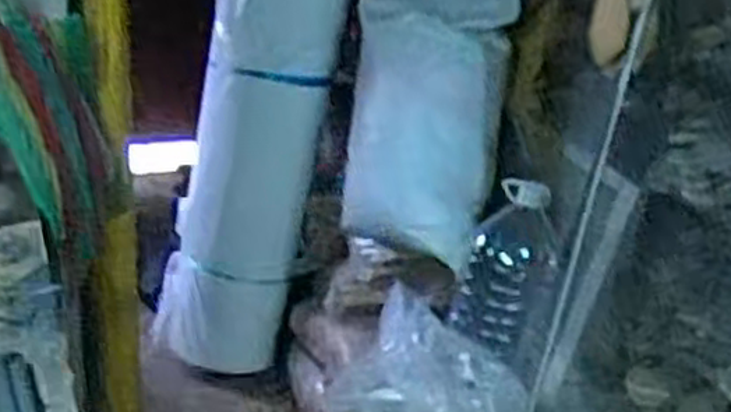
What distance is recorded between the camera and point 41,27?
1269 millimetres

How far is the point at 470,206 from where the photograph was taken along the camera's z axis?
2.029 m

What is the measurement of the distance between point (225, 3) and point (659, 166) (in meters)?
0.976

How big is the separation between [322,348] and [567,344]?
1.938 feet

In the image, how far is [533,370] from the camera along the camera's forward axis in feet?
6.084

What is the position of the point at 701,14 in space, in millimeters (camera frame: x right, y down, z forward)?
(536, -305, 1625)

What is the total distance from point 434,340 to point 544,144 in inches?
17.99

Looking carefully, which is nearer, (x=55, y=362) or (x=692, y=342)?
(x=55, y=362)

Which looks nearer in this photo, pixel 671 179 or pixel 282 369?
pixel 671 179

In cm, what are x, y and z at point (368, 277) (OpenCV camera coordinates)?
(0.7, 15.4, 214.3)

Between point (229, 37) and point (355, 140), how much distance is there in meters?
0.353

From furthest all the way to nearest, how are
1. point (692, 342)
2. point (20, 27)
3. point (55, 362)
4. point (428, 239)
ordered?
point (428, 239) → point (692, 342) → point (20, 27) → point (55, 362)

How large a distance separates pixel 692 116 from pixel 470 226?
1.640ft

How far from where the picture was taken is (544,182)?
1994 millimetres

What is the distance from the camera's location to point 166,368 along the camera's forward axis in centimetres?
236.8

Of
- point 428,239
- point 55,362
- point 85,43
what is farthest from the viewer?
point 428,239

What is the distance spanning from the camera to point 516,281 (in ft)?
6.256

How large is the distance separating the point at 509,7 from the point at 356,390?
855mm

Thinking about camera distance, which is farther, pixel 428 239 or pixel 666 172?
pixel 428 239

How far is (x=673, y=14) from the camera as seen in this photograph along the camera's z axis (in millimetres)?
1625

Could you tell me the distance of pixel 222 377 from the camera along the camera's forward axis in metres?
2.410

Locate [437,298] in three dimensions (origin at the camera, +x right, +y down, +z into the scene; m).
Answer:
(0.142, 0.183, 1.974)

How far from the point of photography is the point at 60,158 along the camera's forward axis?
48.56 inches
